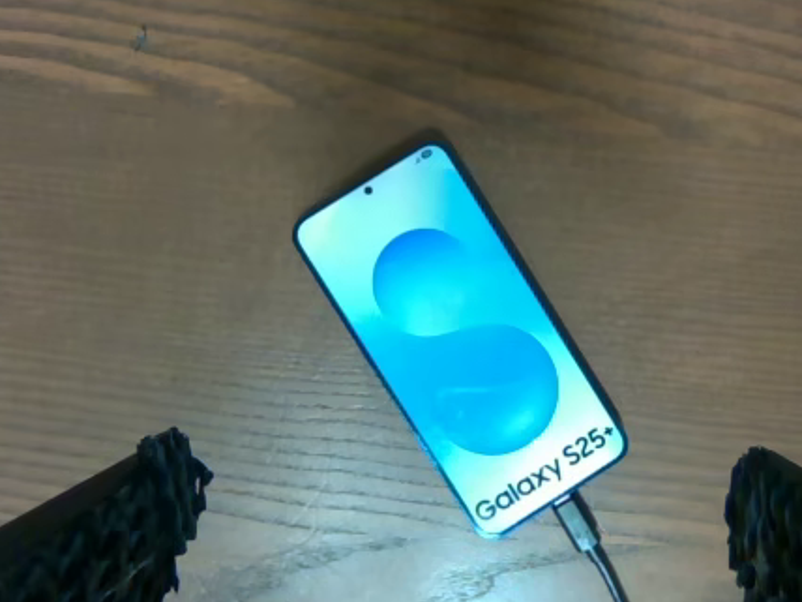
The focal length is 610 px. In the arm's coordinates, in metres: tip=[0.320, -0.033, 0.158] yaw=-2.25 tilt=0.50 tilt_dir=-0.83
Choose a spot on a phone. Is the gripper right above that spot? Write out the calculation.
Phone: at (460, 353)
Where the gripper would land: (430, 365)
Gap right in the image: about 0.011 m
Gap up in the image: about 0.005 m
Image right, in the arm's axes = (cos(yaw), sin(yaw)) = (cos(-2.25), sin(-2.25)) = (-0.628, -0.778)
Image up, in the arm's axes = (-sin(yaw), cos(yaw)) = (0.778, -0.628)
Move = gap right * image right + gap up * image up = 0.011 * (-0.628, -0.778) + 0.005 * (0.778, -0.628) = (-0.003, -0.012) m
Goal = tip + move = (0.320, -0.033) + (-0.003, -0.012) = (0.317, -0.045) m
Length of the move = sqrt((-0.003)^2 + (-0.012)^2) = 0.012 m
Lined up (within 0.02 m)? 0.012 < 0.02, so yes
